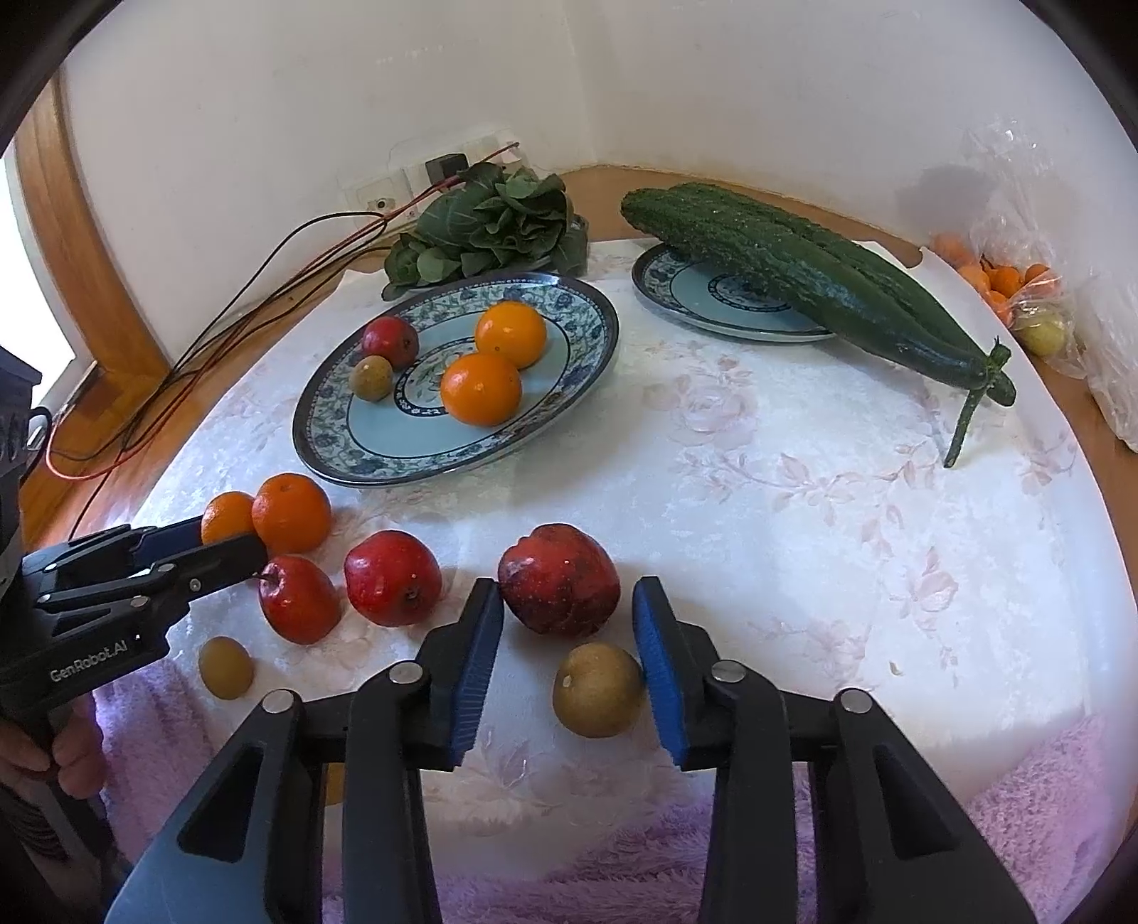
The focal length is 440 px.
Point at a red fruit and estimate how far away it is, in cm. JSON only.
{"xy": [559, 582], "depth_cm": 11.0}
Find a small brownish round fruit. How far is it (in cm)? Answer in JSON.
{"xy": [598, 688], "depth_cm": 9.5}
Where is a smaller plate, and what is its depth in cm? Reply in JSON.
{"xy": [701, 296], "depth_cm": 23.5}
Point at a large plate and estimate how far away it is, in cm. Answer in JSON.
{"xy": [400, 438], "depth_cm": 19.3}
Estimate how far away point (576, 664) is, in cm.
10.1
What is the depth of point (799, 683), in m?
0.103
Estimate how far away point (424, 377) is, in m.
0.223
